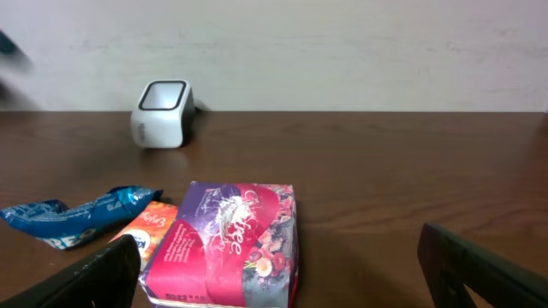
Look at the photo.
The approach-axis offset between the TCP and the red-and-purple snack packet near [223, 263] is 90 mm.
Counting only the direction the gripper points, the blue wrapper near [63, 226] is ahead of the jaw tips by 145 mm.
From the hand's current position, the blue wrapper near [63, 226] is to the left.
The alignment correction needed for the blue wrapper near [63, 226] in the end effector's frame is 208 mm left and 109 mm down.
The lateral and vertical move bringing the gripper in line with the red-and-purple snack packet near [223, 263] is 38 mm left and 99 mm down.
